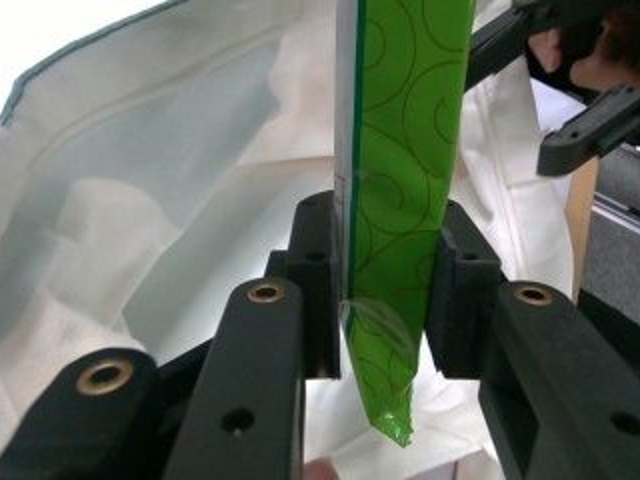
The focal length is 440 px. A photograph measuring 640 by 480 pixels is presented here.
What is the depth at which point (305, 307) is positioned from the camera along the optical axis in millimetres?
84

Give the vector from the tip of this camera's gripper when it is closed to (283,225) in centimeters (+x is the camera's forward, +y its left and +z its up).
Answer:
(18.8, 4.1, 1.2)

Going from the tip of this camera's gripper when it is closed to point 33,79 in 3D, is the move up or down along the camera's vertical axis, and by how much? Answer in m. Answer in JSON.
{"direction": "up", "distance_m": 0.050}

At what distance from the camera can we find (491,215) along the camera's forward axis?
0.24 metres

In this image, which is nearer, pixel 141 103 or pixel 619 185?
pixel 141 103

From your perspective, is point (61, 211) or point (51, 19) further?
point (51, 19)

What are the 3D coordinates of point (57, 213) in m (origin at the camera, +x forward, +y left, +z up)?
(0.165, 0.097, 0.010)

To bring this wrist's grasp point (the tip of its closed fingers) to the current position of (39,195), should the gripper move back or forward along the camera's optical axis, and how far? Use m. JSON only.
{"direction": "forward", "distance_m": 0.045}

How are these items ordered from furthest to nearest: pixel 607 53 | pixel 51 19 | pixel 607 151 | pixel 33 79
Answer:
pixel 51 19
pixel 607 53
pixel 607 151
pixel 33 79

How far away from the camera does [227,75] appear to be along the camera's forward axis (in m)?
0.21

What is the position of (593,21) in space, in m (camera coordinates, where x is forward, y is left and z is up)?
(0.204, -0.134, 0.108)

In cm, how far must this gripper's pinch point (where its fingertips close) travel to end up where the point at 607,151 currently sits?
11.9

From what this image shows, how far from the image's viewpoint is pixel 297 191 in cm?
31.3

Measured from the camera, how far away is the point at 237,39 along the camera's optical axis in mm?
198

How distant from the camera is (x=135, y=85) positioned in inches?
6.63

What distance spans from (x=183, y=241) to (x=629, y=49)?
0.27 metres

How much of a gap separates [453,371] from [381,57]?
0.06m

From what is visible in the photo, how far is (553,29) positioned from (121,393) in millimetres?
226

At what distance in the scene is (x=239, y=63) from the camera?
211mm

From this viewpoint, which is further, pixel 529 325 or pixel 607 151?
pixel 607 151

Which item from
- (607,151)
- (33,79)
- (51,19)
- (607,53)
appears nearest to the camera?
(33,79)

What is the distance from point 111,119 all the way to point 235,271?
0.13 meters

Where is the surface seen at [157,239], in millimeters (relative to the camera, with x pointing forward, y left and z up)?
(229, 84, 1)

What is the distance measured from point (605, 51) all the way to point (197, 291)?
0.25m

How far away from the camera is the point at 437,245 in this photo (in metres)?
0.09

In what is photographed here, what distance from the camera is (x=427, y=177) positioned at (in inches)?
3.35

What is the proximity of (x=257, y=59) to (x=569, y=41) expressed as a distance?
15.9 cm
